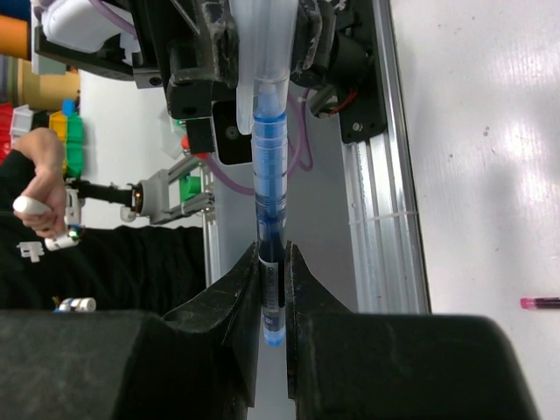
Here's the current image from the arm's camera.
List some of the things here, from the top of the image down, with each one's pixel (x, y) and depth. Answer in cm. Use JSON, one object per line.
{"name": "yellow plastic bin", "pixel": [38, 92], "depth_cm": 201.9}
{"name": "pink and black pen", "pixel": [526, 303], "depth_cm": 30.1}

